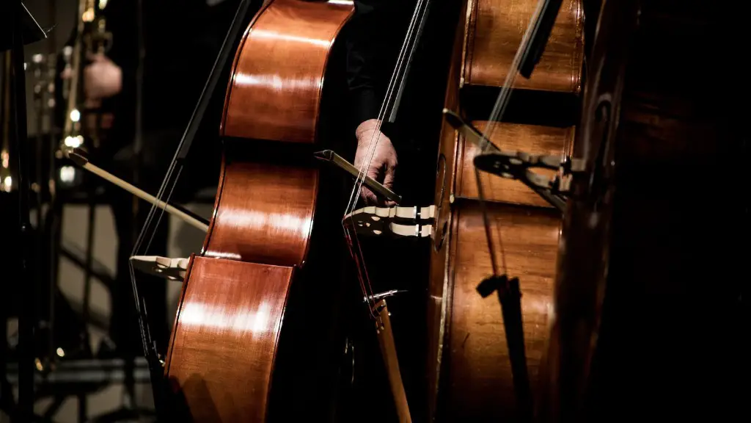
### How long is the f-hole in reality? Roughly is fine.
Roughly 0.2 meters.

### Guess how far the bow stick located at (136, 190) is from the lens. Roughly is fine.
Looks like 2.0 meters.

### How far does the camera sit from the f-hole? Roughly is fine.
That's 1.6 meters.

